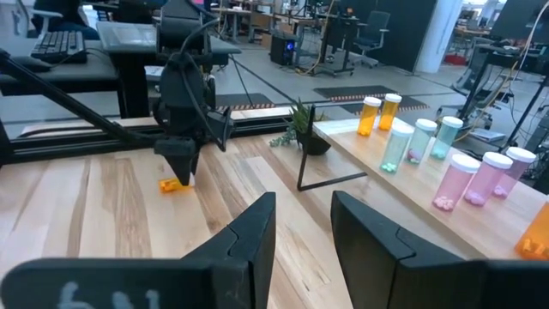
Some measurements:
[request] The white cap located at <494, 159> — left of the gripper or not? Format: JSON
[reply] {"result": false}
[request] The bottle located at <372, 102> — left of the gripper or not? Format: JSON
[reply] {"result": false}
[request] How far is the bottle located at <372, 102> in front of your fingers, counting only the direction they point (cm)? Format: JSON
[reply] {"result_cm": 35.4}
